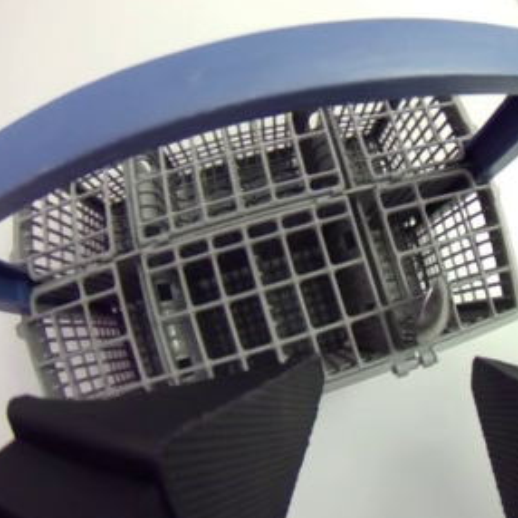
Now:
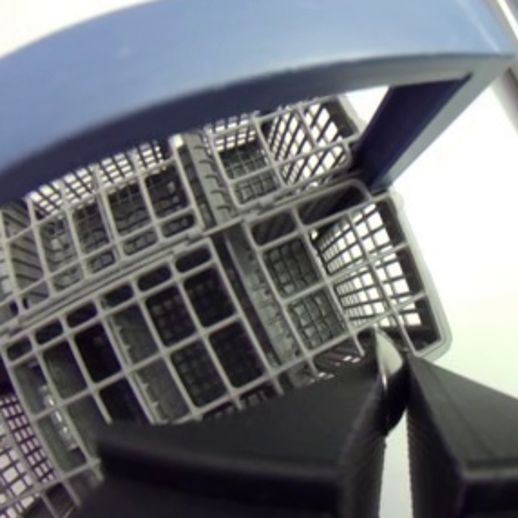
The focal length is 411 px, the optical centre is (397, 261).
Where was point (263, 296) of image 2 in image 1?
[377, 249]
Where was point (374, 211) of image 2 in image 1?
[475, 198]
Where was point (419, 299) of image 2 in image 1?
[503, 272]
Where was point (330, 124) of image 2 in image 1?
[446, 125]
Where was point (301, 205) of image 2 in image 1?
[421, 183]
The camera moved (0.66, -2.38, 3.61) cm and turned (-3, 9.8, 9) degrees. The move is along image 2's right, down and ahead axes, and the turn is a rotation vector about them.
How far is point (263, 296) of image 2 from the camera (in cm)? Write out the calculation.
Match in image 1: (377, 249)
Lens distortion: too large to triangulate
Estimated depth ≈ 12.9 cm
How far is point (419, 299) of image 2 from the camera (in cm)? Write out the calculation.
Match in image 1: (503, 272)
Lens distortion: small
Without the rotation = (503, 272) rotated by (3, -9.8, -9) degrees = (430, 240)
Shift in y = 240 − 299 = -59 px
Pixels from centre = 240 − 261 = -21 px
Depth = (focal length × move down − pixels from centre × move ahead) / shift = (411 × (-2.38) − (-21) × 3.61) / (-59) = (-978.18 − (-75.81)) / (-59) = -902.37 / (-59) = 15.3 cm
